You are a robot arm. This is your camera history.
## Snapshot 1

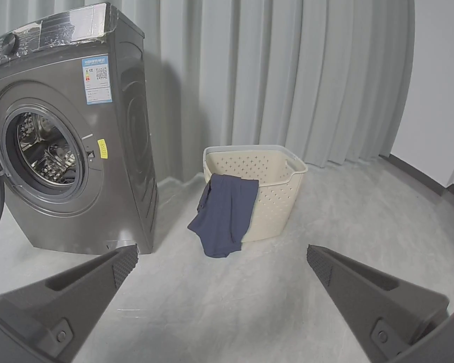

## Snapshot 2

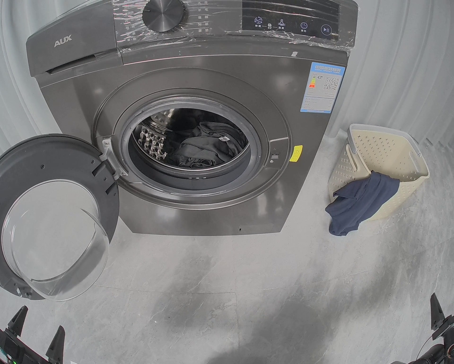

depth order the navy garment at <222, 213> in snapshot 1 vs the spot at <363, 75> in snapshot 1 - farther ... The spot at <363, 75> in snapshot 1
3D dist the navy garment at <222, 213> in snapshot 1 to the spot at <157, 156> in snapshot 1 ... 610 mm
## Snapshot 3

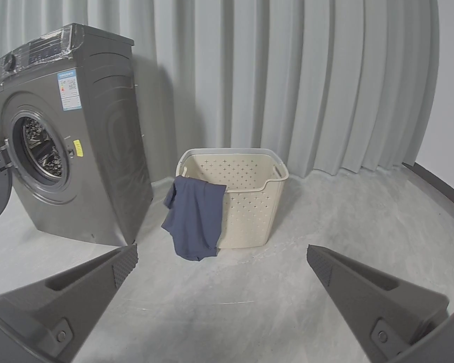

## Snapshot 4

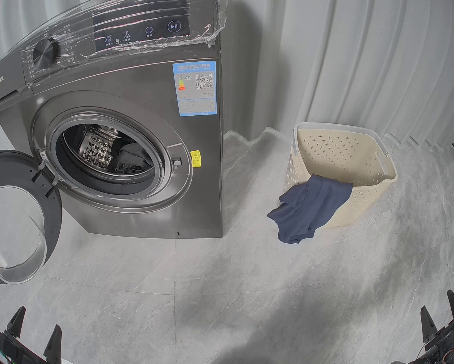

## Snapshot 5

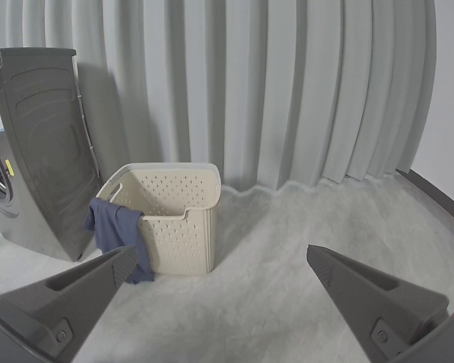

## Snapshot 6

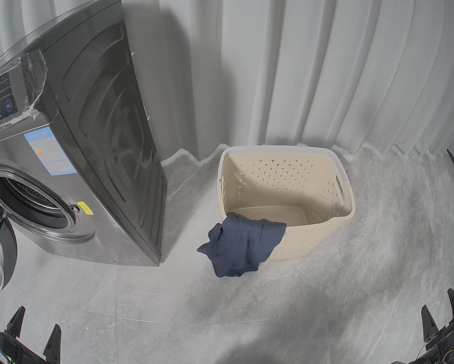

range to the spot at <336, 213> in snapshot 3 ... 945 mm
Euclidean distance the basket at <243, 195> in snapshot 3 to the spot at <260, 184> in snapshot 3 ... 270 mm
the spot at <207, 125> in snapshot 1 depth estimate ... 1036 mm
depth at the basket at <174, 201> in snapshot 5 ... 759 mm
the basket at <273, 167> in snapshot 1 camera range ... 879 mm
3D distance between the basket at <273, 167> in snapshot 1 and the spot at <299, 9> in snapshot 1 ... 929 mm
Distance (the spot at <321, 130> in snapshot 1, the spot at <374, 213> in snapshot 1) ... 677 mm
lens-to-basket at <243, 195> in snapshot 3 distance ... 608 mm
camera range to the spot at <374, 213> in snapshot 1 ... 966 mm
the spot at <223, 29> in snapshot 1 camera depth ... 712 mm
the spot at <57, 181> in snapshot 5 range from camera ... 532 mm
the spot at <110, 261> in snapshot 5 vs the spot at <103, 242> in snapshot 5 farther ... The spot at <103, 242> in snapshot 5
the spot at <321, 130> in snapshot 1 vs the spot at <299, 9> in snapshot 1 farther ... The spot at <321, 130> in snapshot 1
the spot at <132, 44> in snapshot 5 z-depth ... 639 mm
